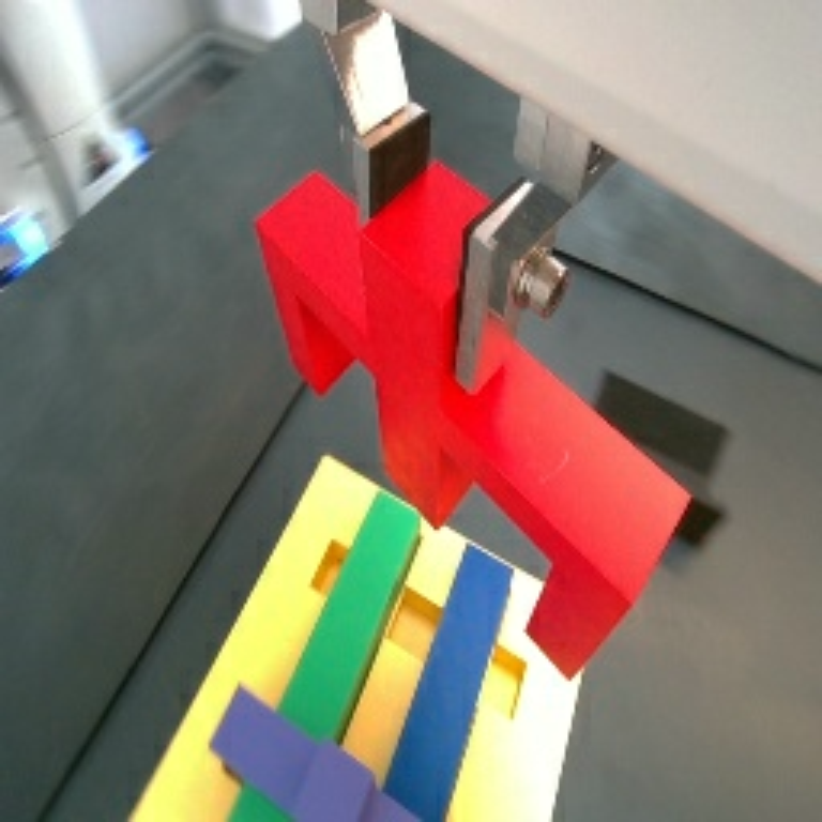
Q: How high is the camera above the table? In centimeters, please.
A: 40.9cm
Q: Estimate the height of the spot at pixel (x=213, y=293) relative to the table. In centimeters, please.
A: 9.0cm
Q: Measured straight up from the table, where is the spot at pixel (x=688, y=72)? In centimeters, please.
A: 38.2cm
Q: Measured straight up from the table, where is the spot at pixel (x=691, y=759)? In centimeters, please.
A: 0.0cm
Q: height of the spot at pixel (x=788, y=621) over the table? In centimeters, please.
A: 0.0cm
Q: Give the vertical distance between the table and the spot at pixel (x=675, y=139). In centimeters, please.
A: 37.6cm
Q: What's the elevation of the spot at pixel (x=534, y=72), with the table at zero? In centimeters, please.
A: 37.5cm
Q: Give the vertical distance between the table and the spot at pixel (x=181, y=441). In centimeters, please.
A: 5.4cm
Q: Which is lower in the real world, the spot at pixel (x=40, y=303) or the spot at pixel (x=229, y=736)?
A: the spot at pixel (x=229, y=736)
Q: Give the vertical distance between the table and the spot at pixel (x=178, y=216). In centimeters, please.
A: 13.2cm
